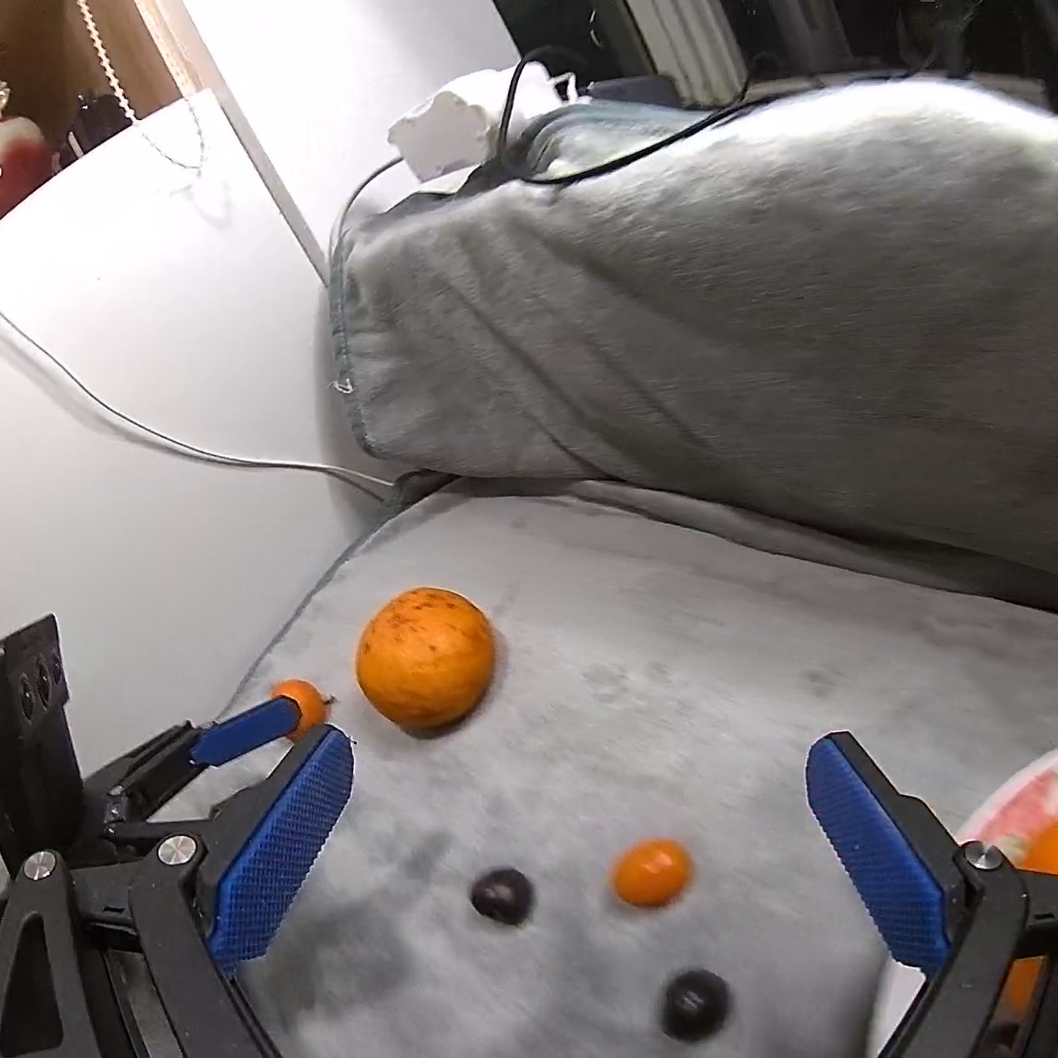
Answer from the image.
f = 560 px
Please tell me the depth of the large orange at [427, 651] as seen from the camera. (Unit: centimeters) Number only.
25.1

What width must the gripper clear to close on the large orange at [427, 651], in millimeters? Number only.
70

